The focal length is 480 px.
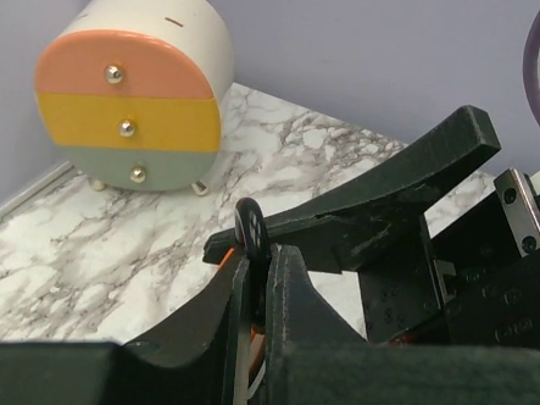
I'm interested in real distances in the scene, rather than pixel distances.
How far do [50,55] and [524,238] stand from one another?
553mm

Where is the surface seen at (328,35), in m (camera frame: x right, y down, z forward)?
(0.101, -0.287, 0.818)

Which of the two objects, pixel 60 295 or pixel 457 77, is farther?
pixel 457 77

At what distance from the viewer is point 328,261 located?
0.210m

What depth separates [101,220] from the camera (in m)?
0.675

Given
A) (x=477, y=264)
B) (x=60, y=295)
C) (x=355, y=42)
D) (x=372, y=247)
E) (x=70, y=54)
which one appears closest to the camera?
(x=477, y=264)

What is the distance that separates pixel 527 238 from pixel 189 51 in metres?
0.480

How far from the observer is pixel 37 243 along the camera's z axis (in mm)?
645

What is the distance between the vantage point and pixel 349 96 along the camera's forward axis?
86.9 cm

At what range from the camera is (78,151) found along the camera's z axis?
2.127 ft

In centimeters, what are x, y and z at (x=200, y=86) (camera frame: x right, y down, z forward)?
(-8.2, -13.8, 56.9)

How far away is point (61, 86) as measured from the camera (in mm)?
579

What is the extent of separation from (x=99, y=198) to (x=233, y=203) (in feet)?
0.642

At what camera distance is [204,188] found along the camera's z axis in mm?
705

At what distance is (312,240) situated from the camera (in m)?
0.192

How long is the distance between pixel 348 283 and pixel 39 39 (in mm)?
523

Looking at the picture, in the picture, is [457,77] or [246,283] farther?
[457,77]

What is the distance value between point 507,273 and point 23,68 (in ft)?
2.208

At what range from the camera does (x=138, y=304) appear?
1.899ft

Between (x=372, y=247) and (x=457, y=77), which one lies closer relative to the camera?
(x=372, y=247)

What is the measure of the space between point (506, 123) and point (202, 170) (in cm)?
47.9

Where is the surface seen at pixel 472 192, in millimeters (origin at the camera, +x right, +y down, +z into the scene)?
(310, -16, 720)

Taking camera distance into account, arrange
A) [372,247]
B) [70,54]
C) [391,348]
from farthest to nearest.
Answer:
[70,54]
[372,247]
[391,348]
